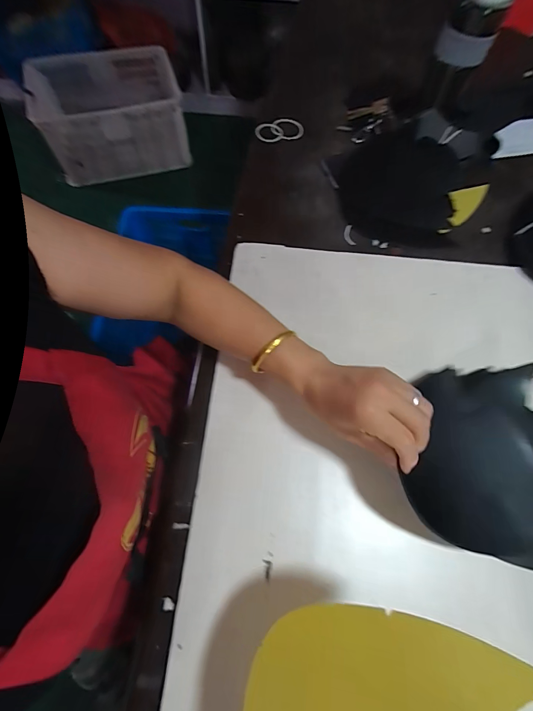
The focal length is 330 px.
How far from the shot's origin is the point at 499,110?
2.032ft

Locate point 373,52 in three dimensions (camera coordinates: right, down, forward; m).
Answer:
(0.248, -0.704, 0.757)

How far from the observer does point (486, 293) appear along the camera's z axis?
476 millimetres

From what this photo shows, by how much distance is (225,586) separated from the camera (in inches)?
13.13

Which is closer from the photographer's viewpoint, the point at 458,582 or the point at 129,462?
the point at 129,462

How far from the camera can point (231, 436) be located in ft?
1.290

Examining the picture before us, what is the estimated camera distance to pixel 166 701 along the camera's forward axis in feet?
0.965

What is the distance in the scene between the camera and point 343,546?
1.134 feet

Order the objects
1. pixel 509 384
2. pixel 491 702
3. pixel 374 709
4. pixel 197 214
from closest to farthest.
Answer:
pixel 491 702 < pixel 374 709 < pixel 509 384 < pixel 197 214

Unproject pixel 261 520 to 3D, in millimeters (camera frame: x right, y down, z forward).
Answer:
(-5, 182, 360)

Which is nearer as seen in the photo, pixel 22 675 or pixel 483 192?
pixel 22 675

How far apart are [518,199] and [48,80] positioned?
167.0 cm

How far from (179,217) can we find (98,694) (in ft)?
3.621

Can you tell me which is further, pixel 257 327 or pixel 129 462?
pixel 257 327

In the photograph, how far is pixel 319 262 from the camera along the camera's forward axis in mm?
496

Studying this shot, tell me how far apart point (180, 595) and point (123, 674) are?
0.217 metres

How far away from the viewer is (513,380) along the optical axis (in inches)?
15.99

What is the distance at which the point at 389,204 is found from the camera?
541 millimetres

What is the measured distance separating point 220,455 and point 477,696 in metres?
0.276

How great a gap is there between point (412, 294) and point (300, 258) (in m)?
0.172

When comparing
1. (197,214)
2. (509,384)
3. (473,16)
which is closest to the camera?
(509,384)

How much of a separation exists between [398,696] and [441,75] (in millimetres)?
783

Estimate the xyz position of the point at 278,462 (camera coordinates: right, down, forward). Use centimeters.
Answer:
(1.4, 12.6, 38.3)
